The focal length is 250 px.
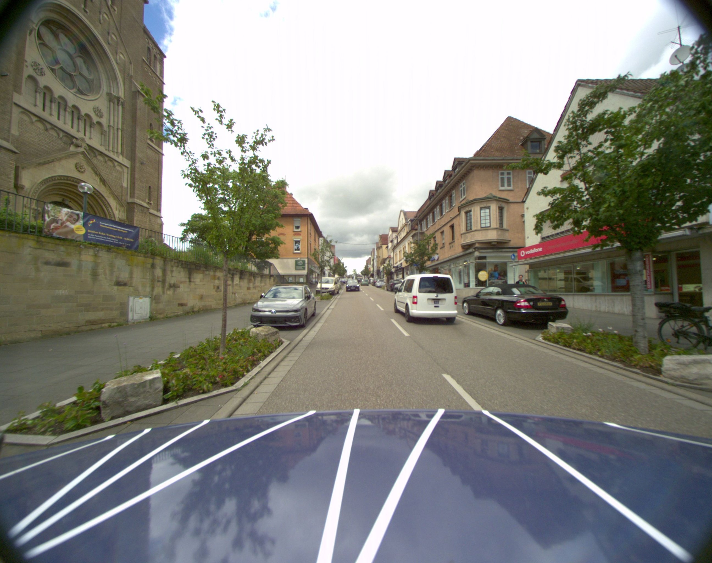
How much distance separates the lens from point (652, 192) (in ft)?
14.6

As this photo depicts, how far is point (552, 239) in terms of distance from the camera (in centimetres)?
1330

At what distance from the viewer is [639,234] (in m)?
4.63

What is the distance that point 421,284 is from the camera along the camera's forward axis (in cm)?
814

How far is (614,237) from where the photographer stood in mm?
5076

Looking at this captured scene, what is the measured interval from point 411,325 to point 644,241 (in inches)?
221

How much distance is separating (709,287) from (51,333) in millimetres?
18628

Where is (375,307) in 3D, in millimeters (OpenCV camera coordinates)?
(1066, 1408, 15174)

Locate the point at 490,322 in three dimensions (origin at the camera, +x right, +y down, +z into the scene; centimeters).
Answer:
(525, 150, 985)

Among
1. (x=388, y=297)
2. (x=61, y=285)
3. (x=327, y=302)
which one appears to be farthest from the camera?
(x=388, y=297)

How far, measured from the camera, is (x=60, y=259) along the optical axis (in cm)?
673

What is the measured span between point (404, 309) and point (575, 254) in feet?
26.4

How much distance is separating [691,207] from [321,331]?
28.8 feet

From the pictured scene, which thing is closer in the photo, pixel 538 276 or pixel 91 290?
pixel 91 290

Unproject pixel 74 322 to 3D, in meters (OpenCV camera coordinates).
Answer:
(-7.95, 1.08, 7.03)

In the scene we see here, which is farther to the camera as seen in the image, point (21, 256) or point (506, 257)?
point (506, 257)

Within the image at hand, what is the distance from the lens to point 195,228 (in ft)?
65.9

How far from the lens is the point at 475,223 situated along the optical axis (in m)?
18.9

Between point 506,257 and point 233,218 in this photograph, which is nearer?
point 233,218

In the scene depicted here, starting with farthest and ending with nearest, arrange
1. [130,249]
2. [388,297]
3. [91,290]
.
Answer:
[388,297]
[130,249]
[91,290]

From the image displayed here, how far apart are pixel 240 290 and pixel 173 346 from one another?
897 cm

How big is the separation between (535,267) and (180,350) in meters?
17.4

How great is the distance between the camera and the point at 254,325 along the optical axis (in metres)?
7.89
